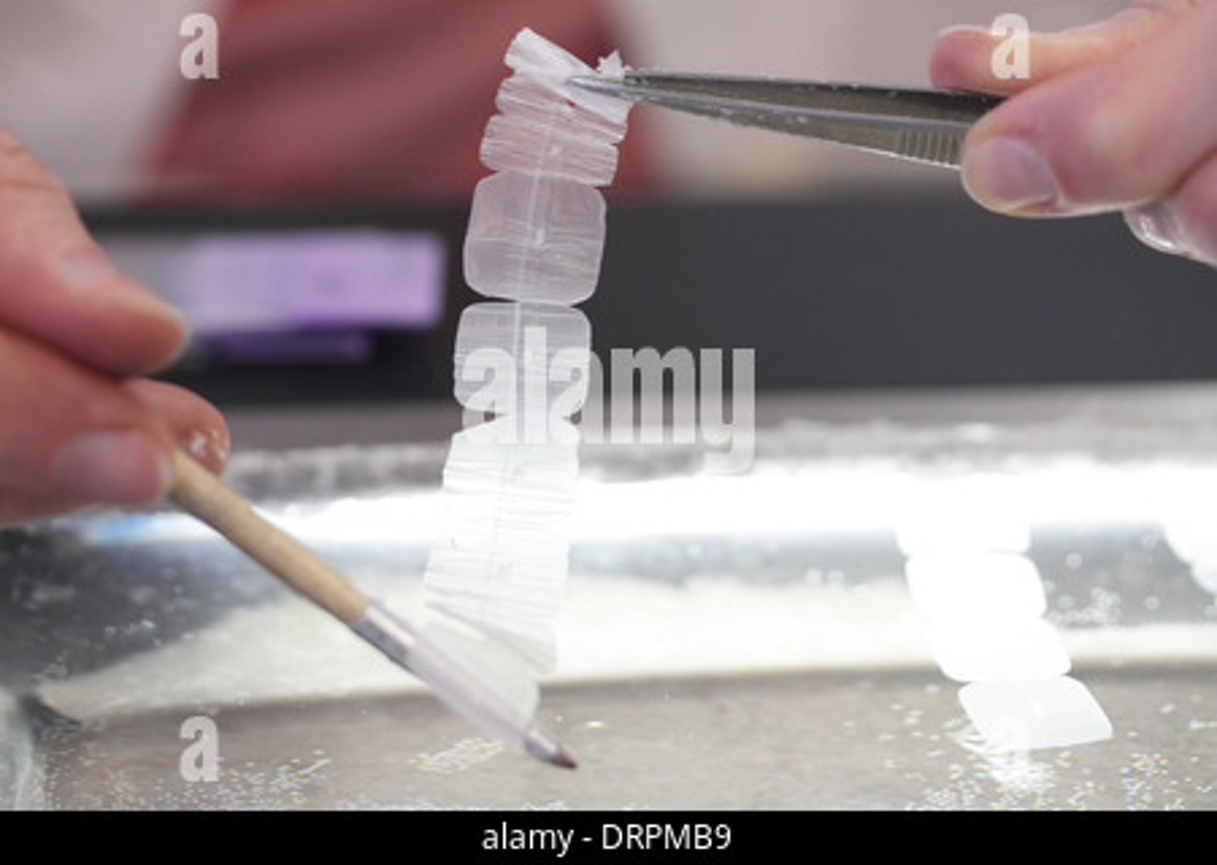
At what distance from the camera does the paintbrush wooden handle appear?
1) 0.85m 2) 0.43m 3) 0.22m
3
Distance from camera: which is greater, the white wax tissue section seen at (523, 366) or the paintbrush?
1) the white wax tissue section 2) the paintbrush
1
So how far is the paintbrush seen at (355, 609) from the metal tweezers seen at (815, 109)?
1) 0.05m 2) 0.08m
2
0.04m of clearance, enough for the white wax tissue section seen at (523, 366)?
1) No 2) Yes
2
Please estimate how far the white wax tissue section seen at (523, 366) lies from the paintbrush wooden handle seen at (263, 539).
1) 0.13m 2) 0.06m
2
